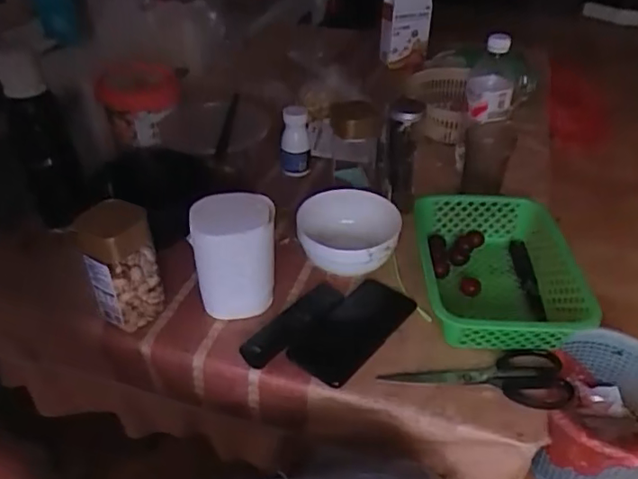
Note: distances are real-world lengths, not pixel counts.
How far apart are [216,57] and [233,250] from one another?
73.8 cm

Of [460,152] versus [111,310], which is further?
[460,152]

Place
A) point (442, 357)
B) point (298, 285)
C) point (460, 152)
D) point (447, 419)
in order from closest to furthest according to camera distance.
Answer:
1. point (447, 419)
2. point (442, 357)
3. point (298, 285)
4. point (460, 152)

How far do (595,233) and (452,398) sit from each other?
1042 millimetres

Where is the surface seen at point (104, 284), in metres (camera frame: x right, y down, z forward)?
(-0.234, 0.050, 0.612)

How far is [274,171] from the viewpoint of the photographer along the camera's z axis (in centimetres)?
84.0

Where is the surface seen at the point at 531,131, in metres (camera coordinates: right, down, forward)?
(0.398, -0.202, 1.049)

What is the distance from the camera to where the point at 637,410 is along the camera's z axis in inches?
36.84

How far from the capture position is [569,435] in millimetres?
787

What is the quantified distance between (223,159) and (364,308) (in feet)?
1.086

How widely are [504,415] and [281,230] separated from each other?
419 millimetres

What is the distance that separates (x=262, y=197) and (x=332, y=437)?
0.285 m

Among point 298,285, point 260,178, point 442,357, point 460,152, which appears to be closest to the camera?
point 442,357

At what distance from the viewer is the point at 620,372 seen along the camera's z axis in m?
0.953

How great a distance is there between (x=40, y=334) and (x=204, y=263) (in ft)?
0.847

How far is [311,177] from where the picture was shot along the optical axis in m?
0.957

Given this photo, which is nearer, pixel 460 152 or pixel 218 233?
pixel 218 233

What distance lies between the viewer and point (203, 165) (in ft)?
2.763

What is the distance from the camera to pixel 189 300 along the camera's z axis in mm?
669

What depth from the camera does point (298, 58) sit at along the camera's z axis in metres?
1.076

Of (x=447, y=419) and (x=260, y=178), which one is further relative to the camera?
(x=260, y=178)

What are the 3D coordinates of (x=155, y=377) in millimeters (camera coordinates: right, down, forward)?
(-203, 171, 694)

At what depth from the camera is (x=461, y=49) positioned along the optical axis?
120.9cm
